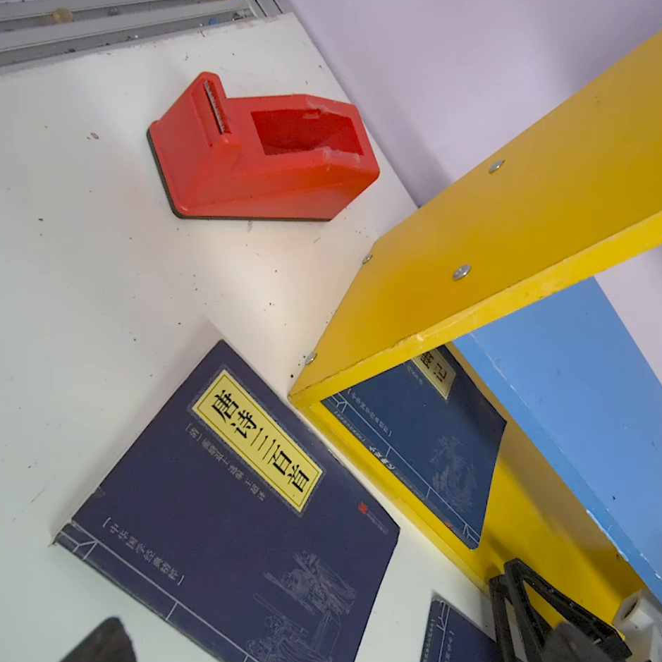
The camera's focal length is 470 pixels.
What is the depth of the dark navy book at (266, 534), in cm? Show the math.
Real size ≈ 13.5 cm
Edge pixels: (190, 637), (328, 451)
Size in pixels = √((328 - 190)² + (637 - 451)²) = 232 px
Distance from the camera = focal length · real size / size in pixels = 470 · 13.5 / 232 = 27.3 cm
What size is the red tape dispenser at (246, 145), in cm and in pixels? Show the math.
Real size ≈ 16.1 cm
Edge pixels: (151, 144), (370, 147)
Size in pixels = √((370 - 151)² + (147 - 144)²) = 219 px
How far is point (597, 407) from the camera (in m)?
0.329
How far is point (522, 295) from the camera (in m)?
0.218
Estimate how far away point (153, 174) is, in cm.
32.3
